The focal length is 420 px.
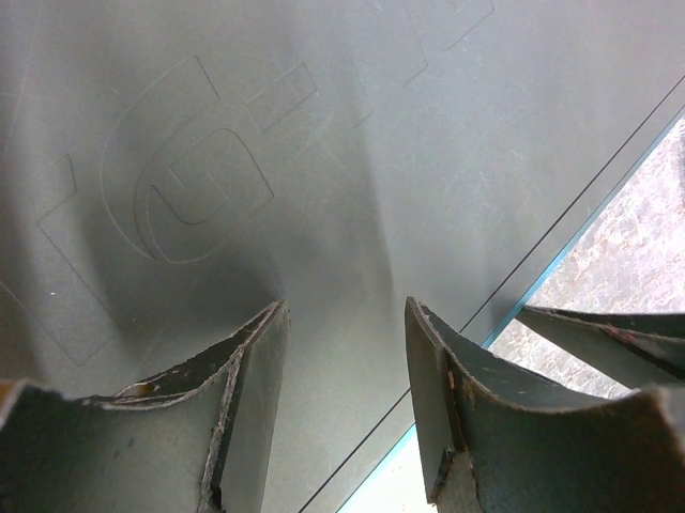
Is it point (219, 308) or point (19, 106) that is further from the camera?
point (219, 308)

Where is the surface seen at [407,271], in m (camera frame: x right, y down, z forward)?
(0.025, 0.006, 0.178)

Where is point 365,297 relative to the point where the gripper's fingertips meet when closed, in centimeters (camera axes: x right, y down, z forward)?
(0.9, -0.3, 2.1)

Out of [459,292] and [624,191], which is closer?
[459,292]

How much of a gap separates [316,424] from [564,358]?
0.717 ft

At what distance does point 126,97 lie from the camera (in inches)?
4.81

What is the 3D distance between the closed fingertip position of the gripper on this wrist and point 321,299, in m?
0.015

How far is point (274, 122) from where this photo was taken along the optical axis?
0.470 feet

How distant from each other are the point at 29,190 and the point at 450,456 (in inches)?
5.03

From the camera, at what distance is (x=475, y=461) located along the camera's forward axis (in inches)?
2.70

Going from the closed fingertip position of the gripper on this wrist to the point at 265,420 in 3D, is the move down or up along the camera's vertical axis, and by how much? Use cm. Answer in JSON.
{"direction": "down", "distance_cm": 2.6}

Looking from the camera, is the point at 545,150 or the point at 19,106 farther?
the point at 545,150

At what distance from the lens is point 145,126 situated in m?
0.126

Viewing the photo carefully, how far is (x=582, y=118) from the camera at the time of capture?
8.40 inches

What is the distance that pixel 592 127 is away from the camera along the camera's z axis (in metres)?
0.217

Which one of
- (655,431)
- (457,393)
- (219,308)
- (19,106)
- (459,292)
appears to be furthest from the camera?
(459,292)

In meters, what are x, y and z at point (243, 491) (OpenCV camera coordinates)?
(-0.023, 0.051, 0.091)

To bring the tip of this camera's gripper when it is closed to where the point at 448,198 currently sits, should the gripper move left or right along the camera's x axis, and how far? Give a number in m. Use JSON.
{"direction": "right", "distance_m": 0.045}

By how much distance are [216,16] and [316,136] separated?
4.8 centimetres

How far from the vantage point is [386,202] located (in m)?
0.168

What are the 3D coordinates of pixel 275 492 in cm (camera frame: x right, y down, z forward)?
(-2.9, 9.2, 16.4)

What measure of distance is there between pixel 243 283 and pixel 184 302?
0.020m

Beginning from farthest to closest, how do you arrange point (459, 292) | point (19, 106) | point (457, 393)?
point (459, 292)
point (19, 106)
point (457, 393)

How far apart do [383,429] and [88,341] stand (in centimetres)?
12.1

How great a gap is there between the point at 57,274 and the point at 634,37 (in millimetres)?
286

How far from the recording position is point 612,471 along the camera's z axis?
39 mm

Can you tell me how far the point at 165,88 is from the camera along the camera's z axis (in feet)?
0.415
